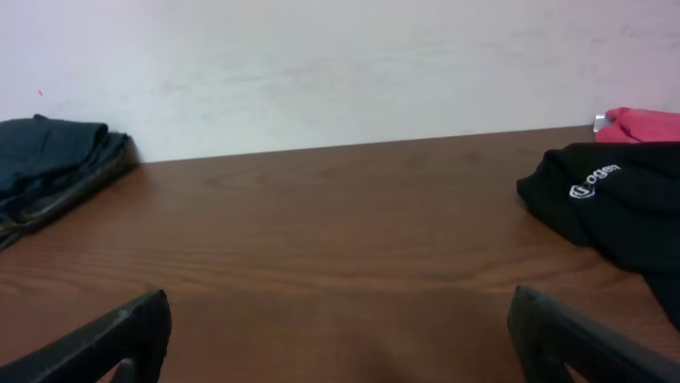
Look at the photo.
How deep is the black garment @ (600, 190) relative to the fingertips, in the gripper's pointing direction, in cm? 22.5 centimeters
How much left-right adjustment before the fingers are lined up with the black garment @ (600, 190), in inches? right 9.8 inches
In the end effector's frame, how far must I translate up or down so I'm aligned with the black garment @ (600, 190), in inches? down 2.5 inches
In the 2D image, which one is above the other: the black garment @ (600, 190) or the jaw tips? the black garment @ (600, 190)
